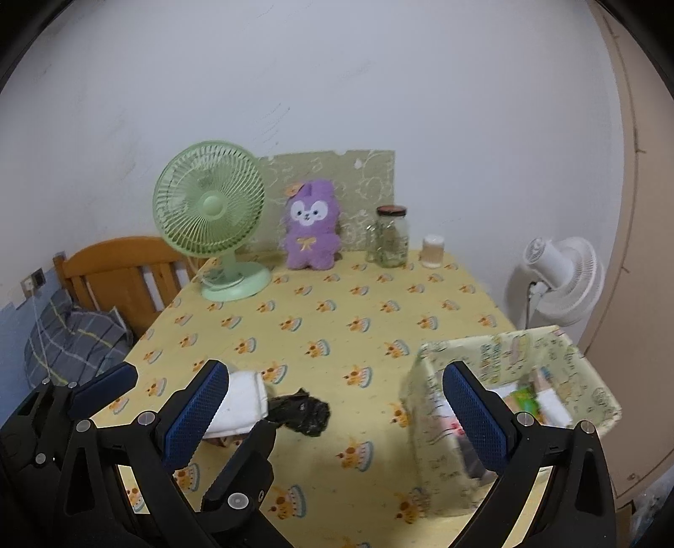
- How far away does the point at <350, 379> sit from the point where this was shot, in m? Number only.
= 0.332
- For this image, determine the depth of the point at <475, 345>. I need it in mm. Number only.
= 234
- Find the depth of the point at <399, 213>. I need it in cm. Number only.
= 56.4
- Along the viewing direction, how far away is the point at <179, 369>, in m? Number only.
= 0.343
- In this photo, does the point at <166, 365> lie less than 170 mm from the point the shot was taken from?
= No.
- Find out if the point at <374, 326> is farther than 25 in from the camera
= No.
